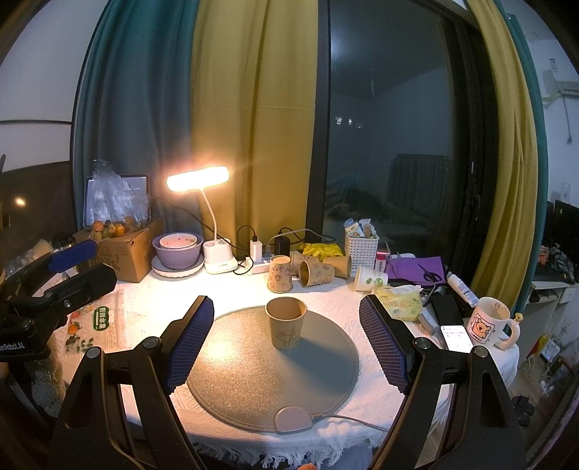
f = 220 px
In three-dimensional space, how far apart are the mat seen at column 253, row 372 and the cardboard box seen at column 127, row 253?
About 0.453 meters.
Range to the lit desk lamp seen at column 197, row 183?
About 0.506 meters.
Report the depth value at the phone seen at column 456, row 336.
About 0.340 meters.
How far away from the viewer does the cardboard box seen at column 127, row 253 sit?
About 0.492 meters.
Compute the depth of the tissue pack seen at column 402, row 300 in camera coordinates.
About 0.438 meters.
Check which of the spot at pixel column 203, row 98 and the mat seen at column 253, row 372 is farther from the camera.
The spot at pixel column 203, row 98.
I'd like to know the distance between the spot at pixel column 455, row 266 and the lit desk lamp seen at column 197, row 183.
About 1.234 meters.
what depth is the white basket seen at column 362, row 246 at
About 0.658 meters.
